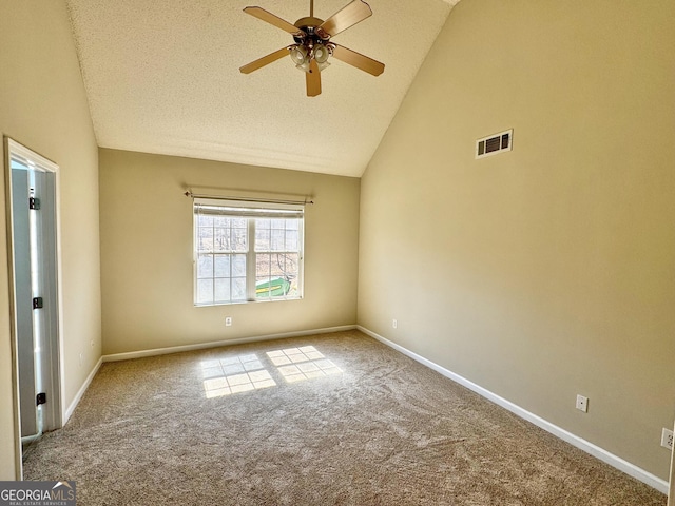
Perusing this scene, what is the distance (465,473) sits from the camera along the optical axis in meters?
2.10

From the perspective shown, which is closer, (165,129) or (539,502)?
(539,502)

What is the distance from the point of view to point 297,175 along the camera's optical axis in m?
4.78

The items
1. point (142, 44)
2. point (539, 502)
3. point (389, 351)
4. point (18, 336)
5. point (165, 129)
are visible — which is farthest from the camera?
point (389, 351)

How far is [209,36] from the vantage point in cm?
290

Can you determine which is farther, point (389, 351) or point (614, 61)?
point (389, 351)

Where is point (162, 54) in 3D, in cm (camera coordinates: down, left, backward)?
(-181, 159, -295)

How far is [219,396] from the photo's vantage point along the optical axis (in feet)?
10.1

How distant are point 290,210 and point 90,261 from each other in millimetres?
2432

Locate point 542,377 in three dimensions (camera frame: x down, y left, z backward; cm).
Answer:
(102, -167, -264)

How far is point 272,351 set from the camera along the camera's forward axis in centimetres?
429

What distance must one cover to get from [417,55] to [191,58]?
2358 mm

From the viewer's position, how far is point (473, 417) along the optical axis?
277 centimetres

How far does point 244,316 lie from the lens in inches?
180

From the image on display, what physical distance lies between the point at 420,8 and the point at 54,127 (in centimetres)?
333

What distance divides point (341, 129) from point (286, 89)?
3.08 feet

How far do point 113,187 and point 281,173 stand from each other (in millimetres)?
2035

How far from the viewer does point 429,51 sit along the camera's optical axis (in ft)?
11.9

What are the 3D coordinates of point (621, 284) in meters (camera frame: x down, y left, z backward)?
(0.21, -1.88, -2.15)

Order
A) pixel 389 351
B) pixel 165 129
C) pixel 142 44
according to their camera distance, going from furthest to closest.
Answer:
pixel 389 351 > pixel 165 129 > pixel 142 44

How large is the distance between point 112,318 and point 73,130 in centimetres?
216

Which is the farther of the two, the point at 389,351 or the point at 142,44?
the point at 389,351

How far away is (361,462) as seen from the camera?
2.19 meters
